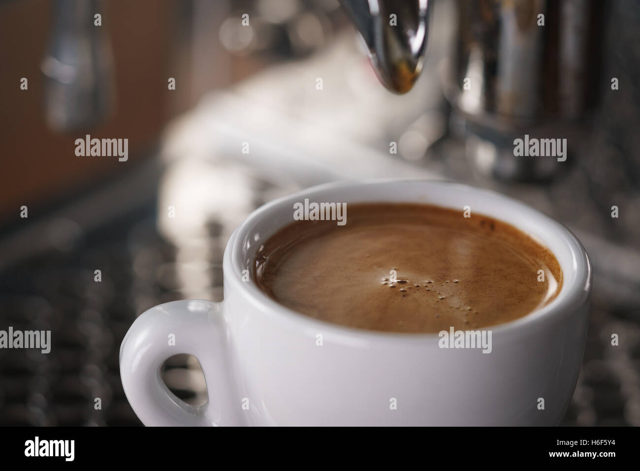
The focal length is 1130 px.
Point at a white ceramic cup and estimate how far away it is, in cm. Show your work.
Position in the image: (350, 360)
Opposite edges: (119, 360), (584, 324)
Span in pixels = sqrt((584 - 119)^2 + (360 - 324)^2) = 466 px
Actual span ≈ 7.9 cm
Distance from the camera = focal length * actual span / span in pixels = 1130 * 7.9 / 466 = 19.2 cm
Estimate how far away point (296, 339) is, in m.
0.188
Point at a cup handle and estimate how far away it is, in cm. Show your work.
Position in the image: (167, 343)
Opposite edges: (170, 303), (186, 425)
Span in pixels = sqrt((186 - 170)^2 + (425 - 303)^2) = 123 px
Actual span ≈ 2.2 cm
Distance from the camera = focal length * actual span / span in pixels = 1130 * 2.2 / 123 = 20.2 cm
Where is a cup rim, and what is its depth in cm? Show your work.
Position in the image: (348, 332)
Opposite edges: (225, 263), (591, 276)
Span in pixels = sqrt((591 - 225)^2 + (276 - 263)^2) = 366 px
Actual span ≈ 6.3 cm
Distance from the camera = focal length * actual span / span in pixels = 1130 * 6.3 / 366 = 19.5 cm
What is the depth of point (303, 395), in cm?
19.1
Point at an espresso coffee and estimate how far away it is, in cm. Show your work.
Position in the image: (407, 269)
Opposite edges: (256, 264), (560, 274)
Span in pixels = sqrt((560 - 256)^2 + (274 - 264)^2) = 304 px
Actual span ≈ 5.9 cm
Distance from the camera = focal length * actual span / span in pixels = 1130 * 5.9 / 304 = 21.9 cm
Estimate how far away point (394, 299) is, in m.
0.207
